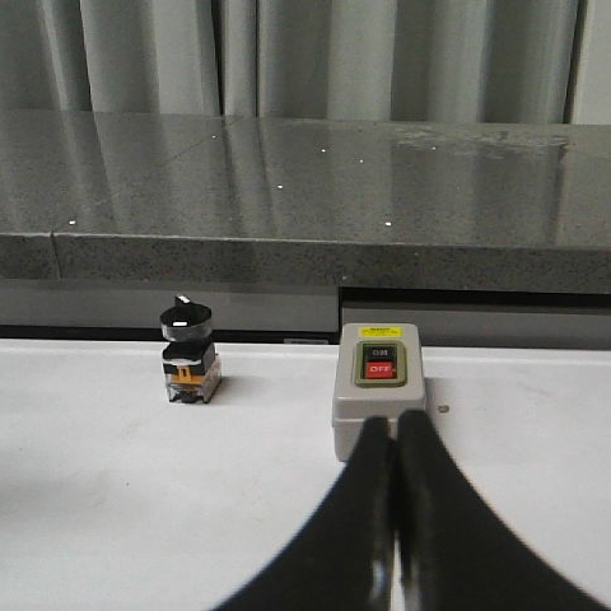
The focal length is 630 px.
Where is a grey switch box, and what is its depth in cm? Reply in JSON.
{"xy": [378, 376], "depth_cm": 39.6}
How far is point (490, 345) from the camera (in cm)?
54.4
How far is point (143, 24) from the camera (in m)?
1.054
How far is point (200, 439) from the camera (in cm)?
41.6
